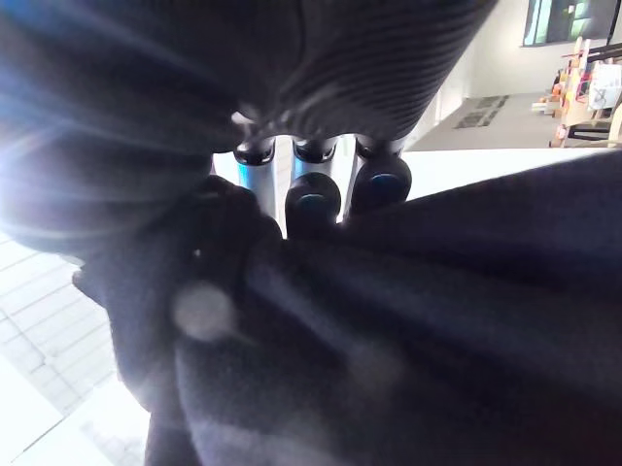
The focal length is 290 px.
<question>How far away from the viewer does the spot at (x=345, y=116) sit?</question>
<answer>Around 69mm</answer>
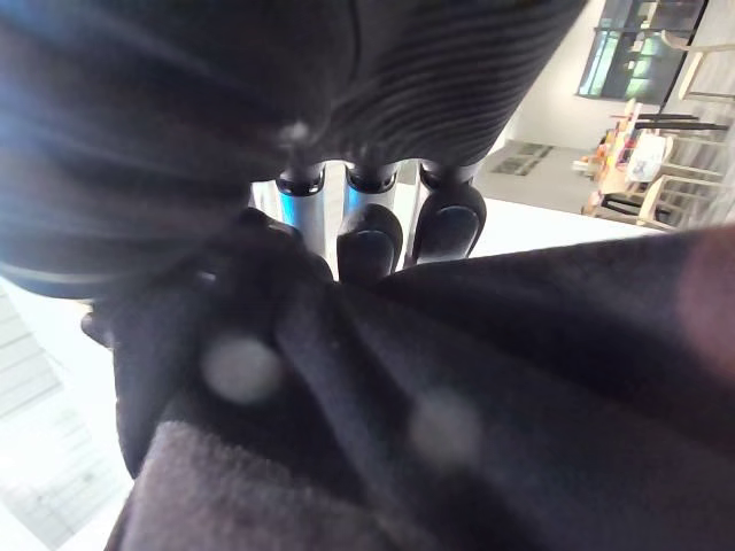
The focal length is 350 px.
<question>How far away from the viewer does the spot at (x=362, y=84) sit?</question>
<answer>Around 60mm</answer>
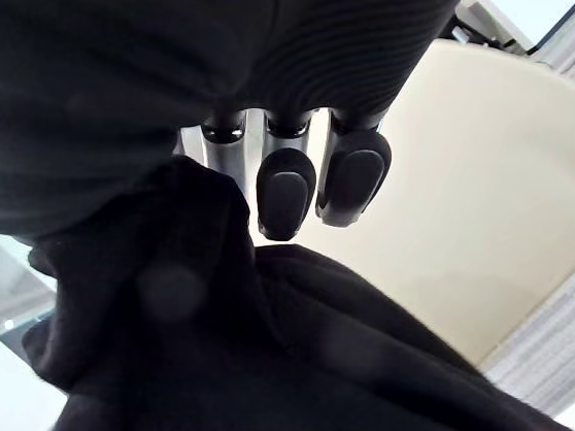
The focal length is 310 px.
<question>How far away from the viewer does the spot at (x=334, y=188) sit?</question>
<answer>Around 103mm</answer>
